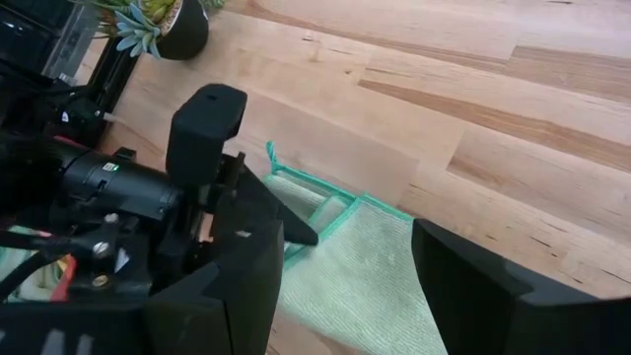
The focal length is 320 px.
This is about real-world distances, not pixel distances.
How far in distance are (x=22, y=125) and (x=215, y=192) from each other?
17.08 inches

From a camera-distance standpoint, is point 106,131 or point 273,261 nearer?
point 273,261

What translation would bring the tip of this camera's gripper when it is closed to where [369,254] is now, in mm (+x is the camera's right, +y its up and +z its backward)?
(30, -47, -165)

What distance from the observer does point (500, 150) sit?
0.805ft

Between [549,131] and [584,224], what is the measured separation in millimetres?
69

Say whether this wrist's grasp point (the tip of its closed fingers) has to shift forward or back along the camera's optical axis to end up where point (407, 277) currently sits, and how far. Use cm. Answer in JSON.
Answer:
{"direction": "forward", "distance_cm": 14.8}

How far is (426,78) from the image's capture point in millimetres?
285

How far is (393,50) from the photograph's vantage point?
1.006 feet

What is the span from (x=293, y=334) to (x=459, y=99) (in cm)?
25.5

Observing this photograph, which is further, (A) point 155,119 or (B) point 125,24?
(A) point 155,119

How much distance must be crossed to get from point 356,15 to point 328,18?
34 mm

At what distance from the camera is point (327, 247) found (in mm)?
290

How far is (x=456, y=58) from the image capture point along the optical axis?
0.28 meters

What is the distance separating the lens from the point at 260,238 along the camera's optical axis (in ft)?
0.29

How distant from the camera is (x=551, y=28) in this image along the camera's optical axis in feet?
0.81

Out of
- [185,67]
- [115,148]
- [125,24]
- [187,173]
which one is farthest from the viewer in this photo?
[115,148]

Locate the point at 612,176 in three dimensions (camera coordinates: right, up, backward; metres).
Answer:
(0.194, 0.002, -0.211)

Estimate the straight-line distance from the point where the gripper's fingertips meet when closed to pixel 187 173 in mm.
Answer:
146

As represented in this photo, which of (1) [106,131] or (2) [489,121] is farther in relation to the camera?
(1) [106,131]

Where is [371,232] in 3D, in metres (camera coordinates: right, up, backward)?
(0.043, -0.046, -0.278)

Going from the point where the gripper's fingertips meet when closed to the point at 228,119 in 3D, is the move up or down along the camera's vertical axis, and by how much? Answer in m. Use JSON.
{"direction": "up", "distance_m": 0.056}

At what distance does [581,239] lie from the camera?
0.693 ft

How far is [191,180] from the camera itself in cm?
21.8

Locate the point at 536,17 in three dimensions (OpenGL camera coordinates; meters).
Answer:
(0.172, 0.130, -0.253)

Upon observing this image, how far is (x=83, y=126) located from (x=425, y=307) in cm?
55.2

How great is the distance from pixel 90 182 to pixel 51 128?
0.42 m

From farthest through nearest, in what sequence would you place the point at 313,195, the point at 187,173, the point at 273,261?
the point at 313,195, the point at 187,173, the point at 273,261
